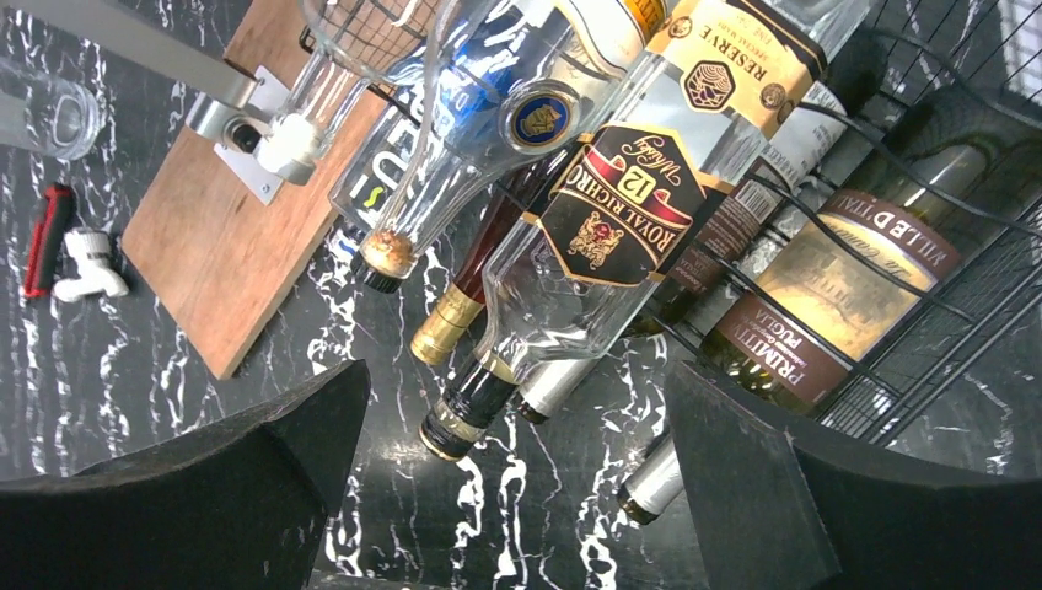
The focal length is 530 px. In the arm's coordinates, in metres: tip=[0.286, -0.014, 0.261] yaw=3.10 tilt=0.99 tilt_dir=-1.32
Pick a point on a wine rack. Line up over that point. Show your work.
Wine rack: pixel (971, 310)
Going straight down, the gripper lands at: (598, 354)
Gap right in the image ≈ 0.180 m
Gap up in the image ≈ 0.021 m
Image right, in the arm's axes = (cos(yaw), sin(yaw)) = (cos(3.10), sin(3.10)) = (-0.999, 0.042)
Image up, in the arm's axes = (-sin(yaw), cos(yaw)) = (-0.042, -0.999)
Move = gap right × image right + gap up × image up = 0.180 × (-0.999, 0.042) + 0.021 × (-0.042, -0.999) = (-0.181, -0.013) m
New position = tip + move = (0.286, -0.014) + (-0.181, -0.013) = (0.105, -0.027) m
Length of the move = √((-0.181)² + (-0.013)²) = 0.181 m
Lined up before moving (within 0.02 m)? 0.181 ≥ 0.02, so no
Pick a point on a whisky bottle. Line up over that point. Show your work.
Whisky bottle: pixel (714, 89)
Going straight down, the gripper lands at: (598, 354)
Gap right in the image ≈ 0.051 m
Gap up in the image ≈ 0.104 m
Image right, in the arm's axes = (cos(yaw), sin(yaw)) = (cos(3.10), sin(3.10)) = (-0.999, 0.042)
Image up, in the arm's axes = (-sin(yaw), cos(yaw)) = (-0.042, -0.999)
Move = gap right × image right + gap up × image up = 0.051 × (-0.999, 0.042) + 0.104 × (-0.042, -0.999) = (-0.055, -0.102) m
New position = tip + move = (0.286, -0.014) + (-0.055, -0.102) = (0.231, -0.116) m
Length of the move = √((-0.055)² + (-0.102)²) = 0.116 m
Lined up before moving (within 0.02 m)? 0.116 ≥ 0.02, so no
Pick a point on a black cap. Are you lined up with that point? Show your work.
Black cap: pixel (374, 279)
Going straight down, the gripper lands at: (598, 354)
Gap right in the image ≈ -0.115 m
Gap up in the image ≈ 0.036 m
Image right, in the arm's axes = (cos(yaw), sin(yaw)) = (cos(3.10), sin(3.10)) = (-0.999, 0.042)
Image up, in the arm's axes = (-sin(yaw), cos(yaw)) = (-0.042, -0.999)
Move = gap right × image right + gap up × image up = -0.115 × (-0.999, 0.042) + 0.036 × (-0.042, -0.999) = (0.113, -0.041) m
New position = tip + move = (0.286, -0.014) + (0.113, -0.041) = (0.399, -0.055) m
Length of the move = √(0.113² + (-0.041)²) = 0.120 m
Lined up (within 0.02 m)? 0.120 ≥ 0.02, so no
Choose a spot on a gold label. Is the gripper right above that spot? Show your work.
Gold label: pixel (750, 62)
Going straight down, the gripper lands at: (598, 354)
Gap right in the image ≈ 0.064 m
Gap up in the image ≈ 0.113 m
Image right, in the arm's axes = (cos(yaw), sin(yaw)) = (cos(3.10), sin(3.10)) = (-0.999, 0.042)
Image up, in the arm's axes = (-sin(yaw), cos(yaw)) = (-0.042, -0.999)
Move = gap right × image right + gap up × image up = 0.064 × (-0.999, 0.042) + 0.113 × (-0.042, -0.999) = (-0.069, -0.110) m
New position = tip + move = (0.286, -0.014) + (-0.069, -0.110) = (0.217, -0.124) m
Length of the move = √((-0.069)² + (-0.110)²) = 0.130 m
Lined up (within 0.02 m)? 0.130 ≥ 0.02, so no
